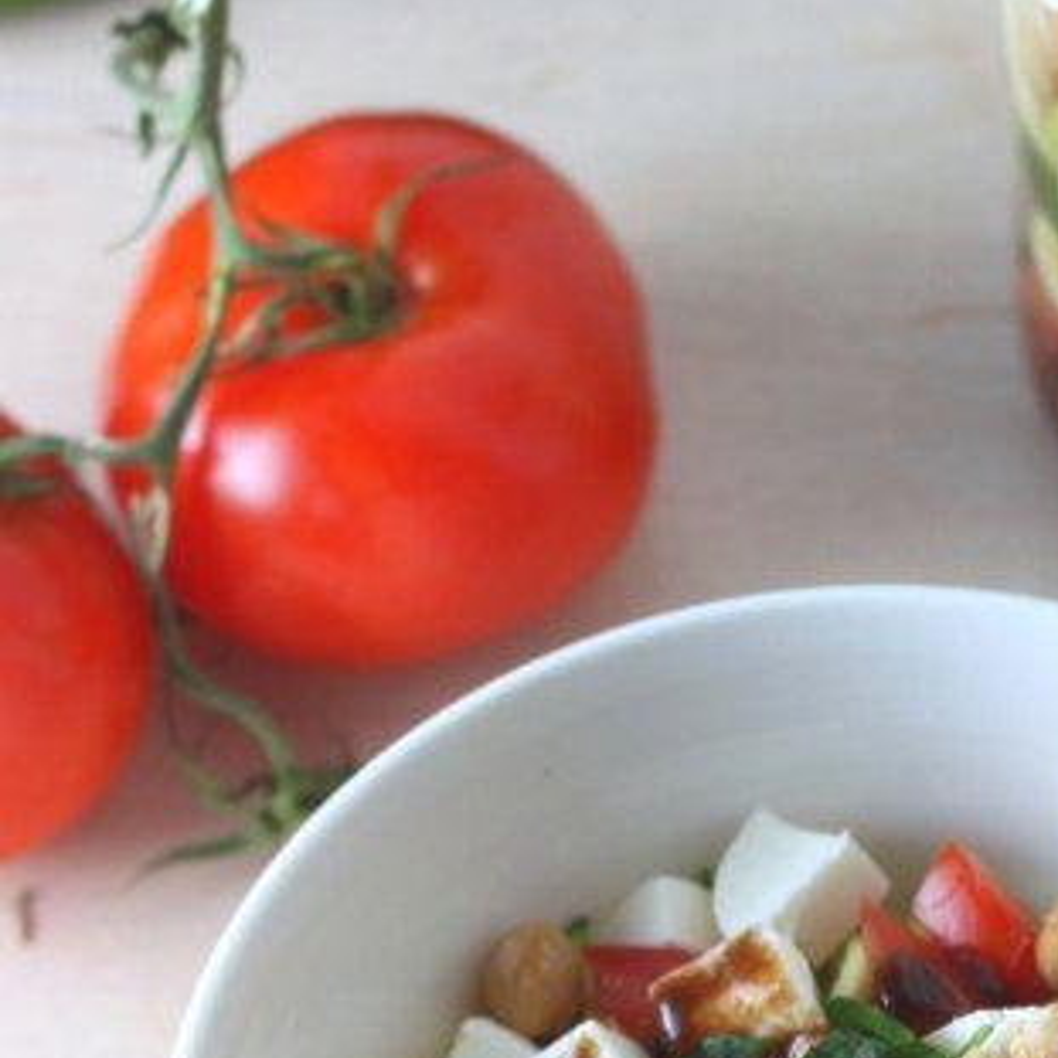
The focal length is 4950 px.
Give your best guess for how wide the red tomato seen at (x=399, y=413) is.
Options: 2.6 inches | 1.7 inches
2.6 inches
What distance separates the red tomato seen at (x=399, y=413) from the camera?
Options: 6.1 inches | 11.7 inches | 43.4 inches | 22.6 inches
22.6 inches
